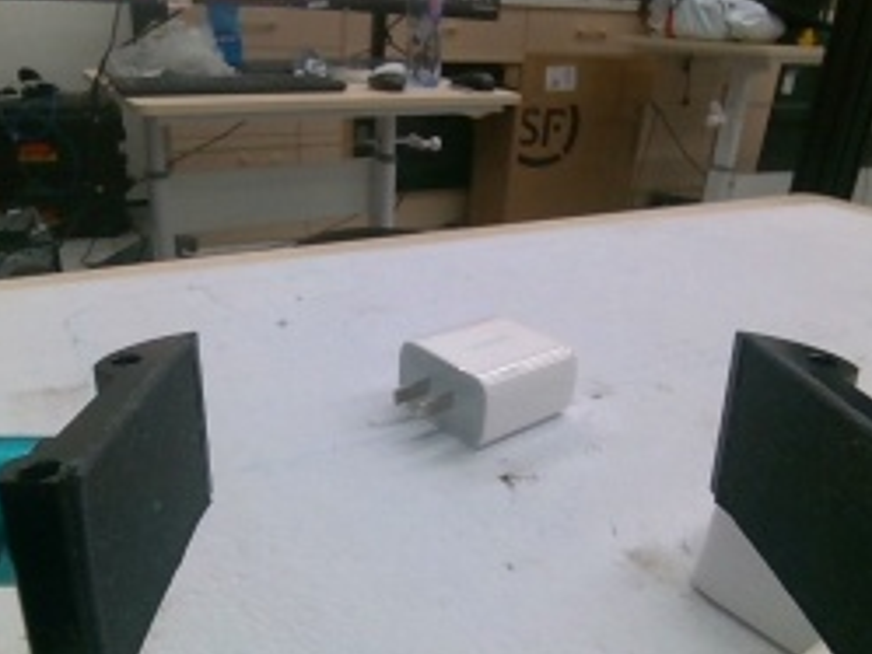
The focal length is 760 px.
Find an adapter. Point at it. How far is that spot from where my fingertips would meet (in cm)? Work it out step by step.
Where the fingertips would meet: pixel (460, 424), depth ≈ 11.4 cm
Adapter: pixel (488, 379), depth ≈ 25.8 cm
Forward = object depth - fingertip depth = 25.8 - 11.4 = 14.4 cm
Right of the fingertips ≈ 2.2 cm
Down from the fingertips ≈ -0.6 cm
Distance = sqrt(forward^2 + right^2 + down^2) = sqrt(14.4^2 + 2.2^2 + (-0.6)^2) = 14.6 cm
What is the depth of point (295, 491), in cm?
24.5
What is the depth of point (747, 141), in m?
2.332
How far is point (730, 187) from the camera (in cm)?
220.9
